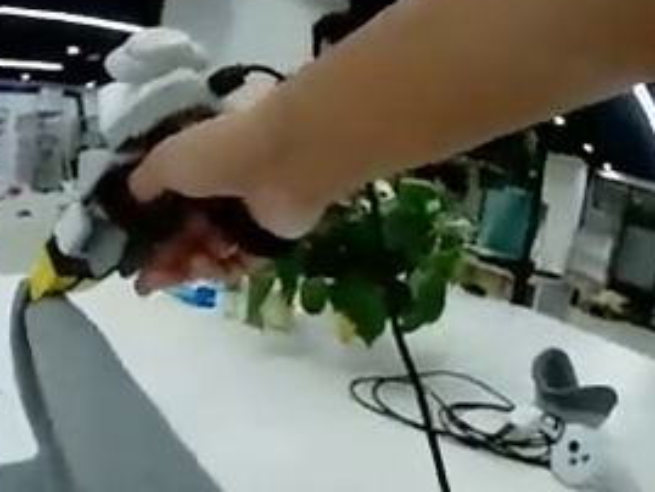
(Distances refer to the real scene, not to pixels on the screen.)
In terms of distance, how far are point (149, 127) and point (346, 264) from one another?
493 mm

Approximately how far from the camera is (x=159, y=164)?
27.2 cm

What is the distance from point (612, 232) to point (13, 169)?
6671 mm

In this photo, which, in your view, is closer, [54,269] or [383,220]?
[54,269]

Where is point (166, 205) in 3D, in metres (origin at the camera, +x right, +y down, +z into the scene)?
(-0.094, -0.026, 0.297)

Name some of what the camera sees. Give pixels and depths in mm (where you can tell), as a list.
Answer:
- white controller [580, 434]
- potted plant [361, 259]: 741 mm

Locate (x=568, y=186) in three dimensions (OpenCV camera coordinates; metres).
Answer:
(3.109, -0.906, 6.191)

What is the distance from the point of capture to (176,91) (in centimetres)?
28.0

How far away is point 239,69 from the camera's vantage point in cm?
31.4

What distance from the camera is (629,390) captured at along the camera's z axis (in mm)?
1024

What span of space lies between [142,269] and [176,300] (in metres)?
0.712

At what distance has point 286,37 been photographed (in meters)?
3.551

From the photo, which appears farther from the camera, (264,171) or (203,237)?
(203,237)

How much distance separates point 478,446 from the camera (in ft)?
1.962

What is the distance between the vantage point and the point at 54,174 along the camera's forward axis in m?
3.172

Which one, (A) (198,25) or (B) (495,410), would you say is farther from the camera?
(A) (198,25)

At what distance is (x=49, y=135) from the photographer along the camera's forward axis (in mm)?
3172

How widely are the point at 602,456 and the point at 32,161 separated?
3506 millimetres
